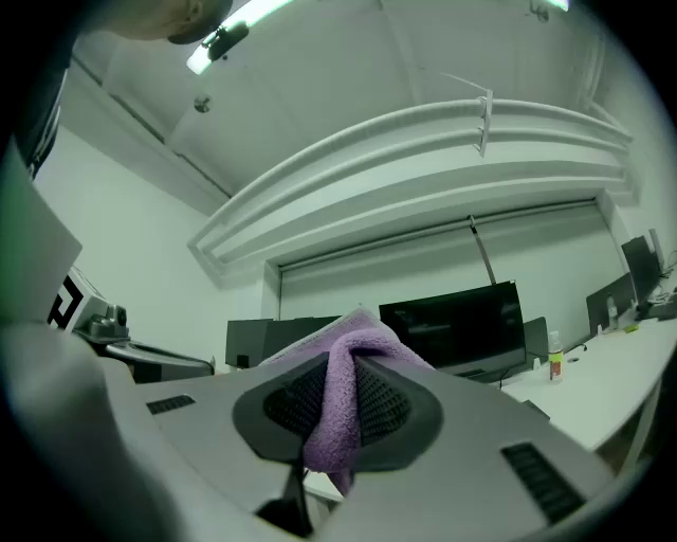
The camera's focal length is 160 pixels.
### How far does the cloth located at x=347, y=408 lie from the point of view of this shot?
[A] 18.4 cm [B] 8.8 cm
[B] 8.8 cm

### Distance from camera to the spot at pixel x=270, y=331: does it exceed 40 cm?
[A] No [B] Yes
[B] Yes

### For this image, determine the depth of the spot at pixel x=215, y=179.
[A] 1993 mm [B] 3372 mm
[A] 1993 mm

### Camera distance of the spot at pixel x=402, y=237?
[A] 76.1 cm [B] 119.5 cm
[B] 119.5 cm

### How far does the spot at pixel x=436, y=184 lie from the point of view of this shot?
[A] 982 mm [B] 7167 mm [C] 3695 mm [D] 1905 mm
[A] 982 mm

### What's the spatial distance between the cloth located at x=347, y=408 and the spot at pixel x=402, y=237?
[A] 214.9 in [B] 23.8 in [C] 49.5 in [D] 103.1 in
[C] 49.5 in

